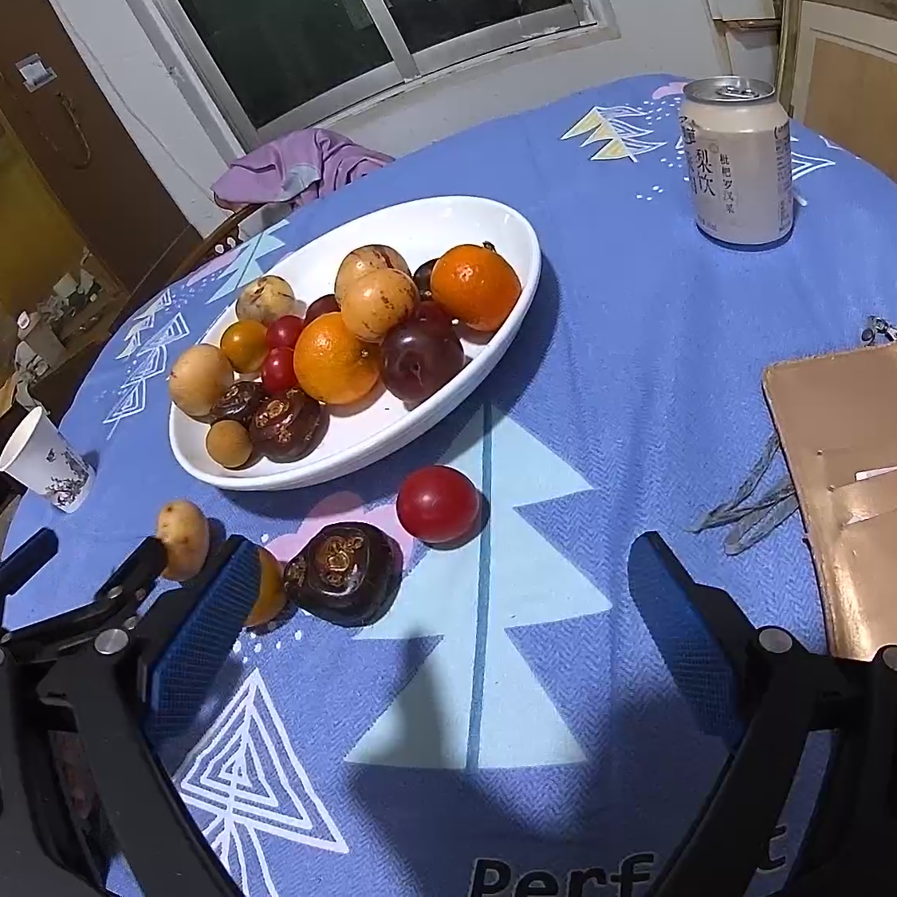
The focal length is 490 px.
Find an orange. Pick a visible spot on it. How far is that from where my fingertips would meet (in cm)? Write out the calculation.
Where the fingertips would meet: pixel (450, 540), depth ~ 12.9 cm
Orange: pixel (476, 286), depth ~ 22.7 cm
Ahead = object depth - fingertip depth = 22.7 - 12.9 = 9.8 cm
Right of the fingertips ~ 1.3 cm
Down from the fingertips ~ -9.2 cm
Distance = sqrt(ahead**2 + right**2 + down**2) = sqrt(9.8**2 + 1.3**2 + (-9.2)**2) = 13.5 cm
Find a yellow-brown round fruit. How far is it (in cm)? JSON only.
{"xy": [202, 373], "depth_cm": 28.1}
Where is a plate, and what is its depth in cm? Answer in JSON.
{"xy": [423, 229], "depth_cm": 35.0}
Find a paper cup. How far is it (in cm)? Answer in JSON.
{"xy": [37, 456], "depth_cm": 31.0}
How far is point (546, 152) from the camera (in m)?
0.41
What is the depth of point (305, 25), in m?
1.06
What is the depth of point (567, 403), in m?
0.22
